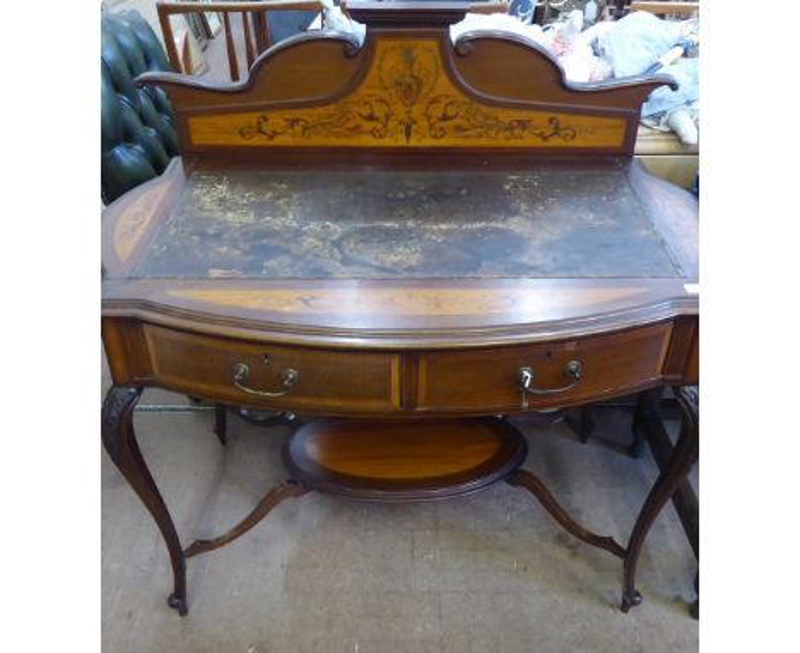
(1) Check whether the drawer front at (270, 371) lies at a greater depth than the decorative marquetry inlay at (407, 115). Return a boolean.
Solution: false
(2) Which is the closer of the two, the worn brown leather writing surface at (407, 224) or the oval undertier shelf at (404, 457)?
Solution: The nearer one is the worn brown leather writing surface.
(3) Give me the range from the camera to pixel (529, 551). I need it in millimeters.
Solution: 2114 millimeters.
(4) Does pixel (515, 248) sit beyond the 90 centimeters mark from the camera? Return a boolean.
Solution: true
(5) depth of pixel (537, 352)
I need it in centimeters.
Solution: The camera is 148.7 centimeters from pixel (537, 352).
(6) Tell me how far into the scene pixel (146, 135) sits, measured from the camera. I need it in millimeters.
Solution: It's about 2160 millimeters away.
